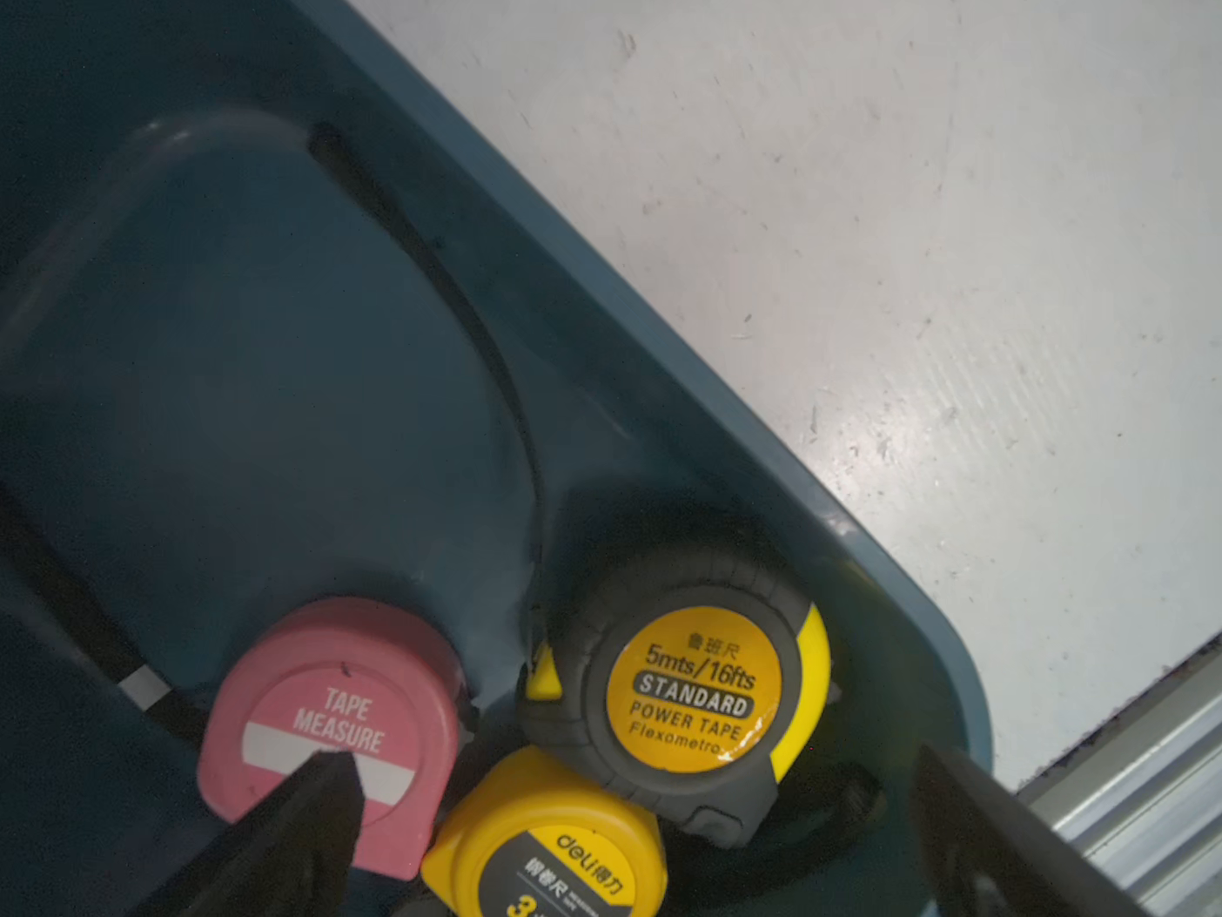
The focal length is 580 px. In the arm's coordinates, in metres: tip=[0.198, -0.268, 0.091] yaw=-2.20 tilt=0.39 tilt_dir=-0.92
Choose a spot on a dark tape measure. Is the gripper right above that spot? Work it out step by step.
Dark tape measure: at (675, 688)
Going straight down, the gripper lands at: (575, 652)
Gap right in the image ≈ 0.022 m
Gap up in the image ≈ -0.008 m
Image right, in the arm's axes = (cos(yaw), sin(yaw)) = (cos(-2.20), sin(-2.20)) = (-0.589, -0.808)
Image up, in the arm's axes = (-sin(yaw), cos(yaw)) = (0.808, -0.589)
Move = gap right × image right + gap up × image up = 0.022 × (-0.589, -0.808) + (-0.008) × (0.808, -0.589) = (-0.019, -0.013) m
Goal = tip + move = (0.198, -0.268) + (-0.019, -0.013) = (0.179, -0.281) m
Length of the move = √((-0.019)² + (-0.013)²) = 0.023 m
Lined up (within 0.02 m)? 0.023 ≥ 0.02, so no
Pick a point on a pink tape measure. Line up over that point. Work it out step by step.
Pink tape measure: at (351, 681)
Going straight down, the gripper lands at: (575, 652)
Gap right in the image ≈ -0.053 m
Gap up in the image ≈ -0.011 m
Image right, in the arm's axes = (cos(yaw), sin(yaw)) = (cos(-2.20), sin(-2.20)) = (-0.589, -0.808)
Image up, in the arm's axes = (-sin(yaw), cos(yaw)) = (0.808, -0.589)
Move = gap right × image right + gap up × image up = -0.053 × (-0.589, -0.808) + (-0.011) × (0.808, -0.589) = (0.022, 0.049) m
Goal = tip + move = (0.198, -0.268) + (0.022, 0.049) = (0.220, -0.219) m
Length of the move = √(0.022² + 0.049²) = 0.054 m
Lined up before the move (within 0.02 m)? 0.054 ≥ 0.02, so no
